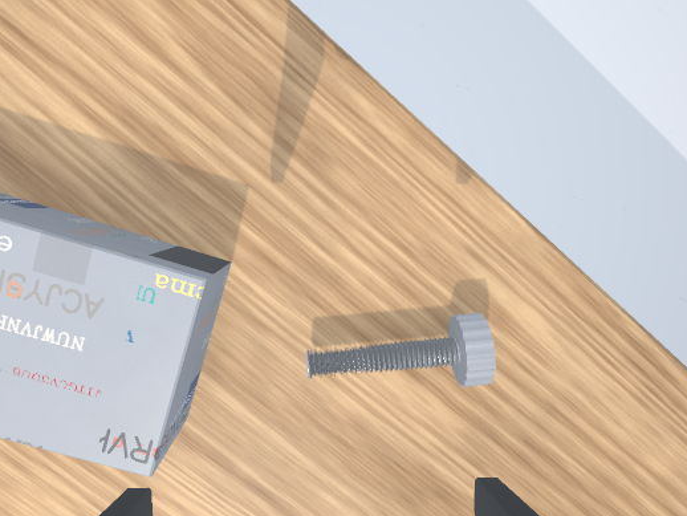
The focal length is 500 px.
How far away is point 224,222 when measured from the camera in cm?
20.4

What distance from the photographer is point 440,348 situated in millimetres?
195

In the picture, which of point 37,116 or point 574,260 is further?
point 574,260

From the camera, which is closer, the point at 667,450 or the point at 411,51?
the point at 667,450

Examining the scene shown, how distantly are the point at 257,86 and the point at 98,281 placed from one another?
0.317 feet

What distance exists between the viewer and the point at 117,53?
19.5 centimetres

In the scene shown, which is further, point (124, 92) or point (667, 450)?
point (667, 450)

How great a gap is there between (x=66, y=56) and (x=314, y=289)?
0.436ft

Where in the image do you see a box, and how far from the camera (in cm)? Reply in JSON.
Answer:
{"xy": [56, 325], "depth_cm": 15.8}

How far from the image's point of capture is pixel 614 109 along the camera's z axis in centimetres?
81.2

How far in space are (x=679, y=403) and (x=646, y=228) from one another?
2.362 ft

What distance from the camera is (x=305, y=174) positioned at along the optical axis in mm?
203

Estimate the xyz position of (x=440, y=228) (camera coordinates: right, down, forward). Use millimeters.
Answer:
(41, -12, 208)

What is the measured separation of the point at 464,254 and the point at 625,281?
2.519 ft

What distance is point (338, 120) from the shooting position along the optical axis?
7.93 inches

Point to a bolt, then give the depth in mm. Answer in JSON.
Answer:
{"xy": [456, 349], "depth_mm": 194}

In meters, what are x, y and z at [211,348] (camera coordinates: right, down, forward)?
(-0.056, 0.038, 0.209)

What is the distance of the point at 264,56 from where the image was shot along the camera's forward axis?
0.197m

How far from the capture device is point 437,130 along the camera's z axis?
0.803 metres
